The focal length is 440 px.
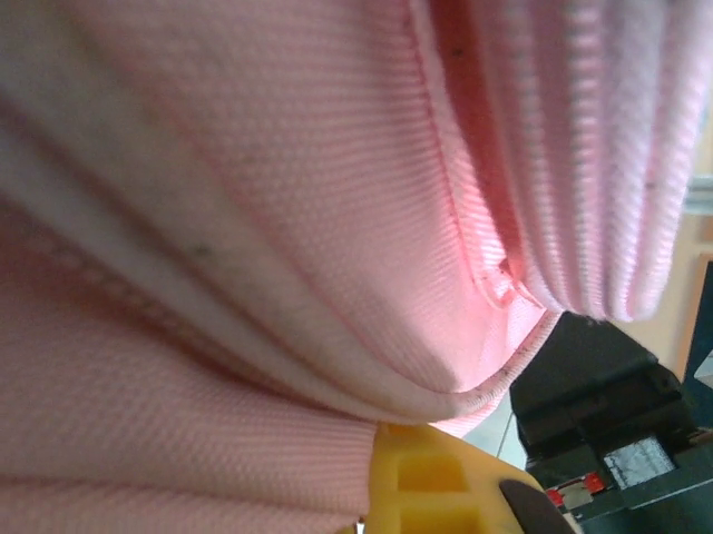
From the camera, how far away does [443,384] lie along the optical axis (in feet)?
0.273

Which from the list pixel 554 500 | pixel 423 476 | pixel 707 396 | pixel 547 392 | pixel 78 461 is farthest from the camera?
pixel 707 396

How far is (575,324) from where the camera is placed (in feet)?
0.610

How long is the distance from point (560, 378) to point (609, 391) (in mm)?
19

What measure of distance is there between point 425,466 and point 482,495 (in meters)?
0.013

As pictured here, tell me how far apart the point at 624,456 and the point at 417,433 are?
10.9 cm

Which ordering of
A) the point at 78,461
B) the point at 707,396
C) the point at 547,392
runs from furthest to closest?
the point at 707,396, the point at 547,392, the point at 78,461

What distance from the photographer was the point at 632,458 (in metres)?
0.145

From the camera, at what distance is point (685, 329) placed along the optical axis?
1.978 feet

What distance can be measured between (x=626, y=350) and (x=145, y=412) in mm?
183

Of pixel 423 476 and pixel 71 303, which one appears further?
pixel 423 476

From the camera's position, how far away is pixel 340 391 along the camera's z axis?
0.214 feet

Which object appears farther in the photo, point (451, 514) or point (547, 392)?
point (547, 392)

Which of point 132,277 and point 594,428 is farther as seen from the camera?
point 594,428

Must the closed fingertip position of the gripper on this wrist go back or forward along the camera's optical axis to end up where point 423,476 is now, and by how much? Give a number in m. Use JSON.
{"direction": "back", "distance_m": 0.023}

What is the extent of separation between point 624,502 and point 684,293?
2.022 ft

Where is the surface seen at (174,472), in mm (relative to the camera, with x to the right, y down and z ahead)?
(-19, 21, 46)

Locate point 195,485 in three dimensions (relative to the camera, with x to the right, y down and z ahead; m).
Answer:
(-0.017, 0.023, 0.047)

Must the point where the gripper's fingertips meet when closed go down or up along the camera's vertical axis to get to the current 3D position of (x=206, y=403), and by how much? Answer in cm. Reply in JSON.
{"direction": "up", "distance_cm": 1.9}

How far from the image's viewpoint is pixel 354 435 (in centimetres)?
6.7

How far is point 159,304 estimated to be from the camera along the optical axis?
1.92 inches

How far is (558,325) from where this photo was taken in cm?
18.8

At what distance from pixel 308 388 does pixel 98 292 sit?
29mm

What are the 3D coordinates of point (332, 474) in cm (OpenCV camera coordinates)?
(-0.3, 2.9, 6.3)

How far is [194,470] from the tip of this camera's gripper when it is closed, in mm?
52

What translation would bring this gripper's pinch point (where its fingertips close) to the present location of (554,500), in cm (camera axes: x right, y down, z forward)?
(6.9, 4.7, 5.9)

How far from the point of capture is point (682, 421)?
15.8 centimetres
